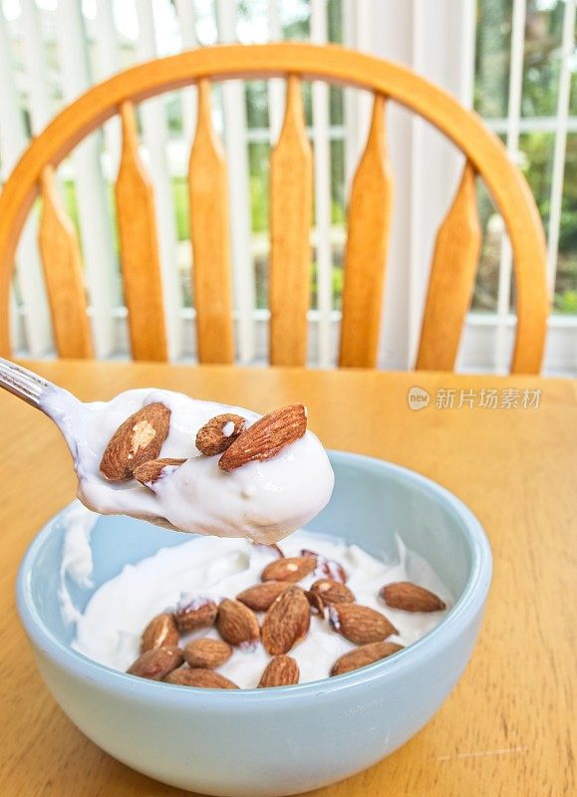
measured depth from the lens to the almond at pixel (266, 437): 297 millimetres.
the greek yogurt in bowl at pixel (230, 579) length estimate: 109 millimetres.
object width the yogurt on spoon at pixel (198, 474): 33 millimetres.
